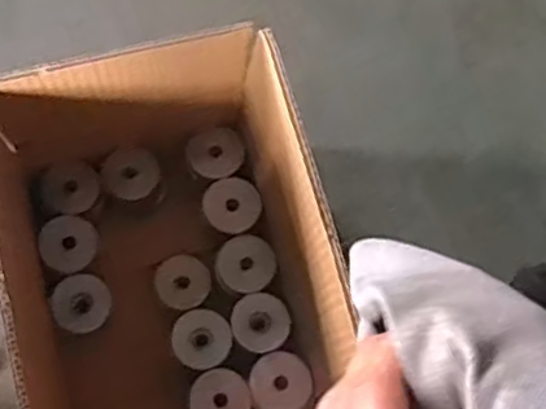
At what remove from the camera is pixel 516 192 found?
738 mm

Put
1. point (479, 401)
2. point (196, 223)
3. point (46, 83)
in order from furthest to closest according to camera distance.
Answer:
point (196, 223) → point (46, 83) → point (479, 401)

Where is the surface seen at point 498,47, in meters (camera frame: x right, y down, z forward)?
(0.225, -0.158, 0.783)

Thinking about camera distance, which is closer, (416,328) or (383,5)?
(416,328)

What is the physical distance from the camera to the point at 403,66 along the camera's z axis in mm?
765

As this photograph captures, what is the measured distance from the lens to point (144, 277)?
0.65 meters

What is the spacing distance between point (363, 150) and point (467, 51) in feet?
0.53

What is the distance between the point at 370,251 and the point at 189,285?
24.4 cm

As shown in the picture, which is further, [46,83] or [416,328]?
[46,83]

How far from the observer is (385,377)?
29.3 cm

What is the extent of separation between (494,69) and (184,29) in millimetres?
310

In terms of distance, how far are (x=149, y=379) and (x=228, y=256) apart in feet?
0.39

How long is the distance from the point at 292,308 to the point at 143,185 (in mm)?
161

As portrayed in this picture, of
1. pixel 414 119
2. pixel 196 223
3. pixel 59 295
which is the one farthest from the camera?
pixel 414 119

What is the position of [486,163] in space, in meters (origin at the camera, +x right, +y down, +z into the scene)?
(0.204, -0.039, 0.747)

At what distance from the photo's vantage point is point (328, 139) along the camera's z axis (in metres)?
0.72

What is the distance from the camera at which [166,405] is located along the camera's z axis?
0.60 meters

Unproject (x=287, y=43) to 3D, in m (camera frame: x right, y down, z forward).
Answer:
(0.013, -0.154, 0.723)

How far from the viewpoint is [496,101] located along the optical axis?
765mm

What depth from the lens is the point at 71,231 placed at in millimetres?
598

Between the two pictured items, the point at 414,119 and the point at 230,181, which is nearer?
the point at 230,181

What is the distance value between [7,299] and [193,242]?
0.25 m

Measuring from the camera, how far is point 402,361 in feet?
0.97
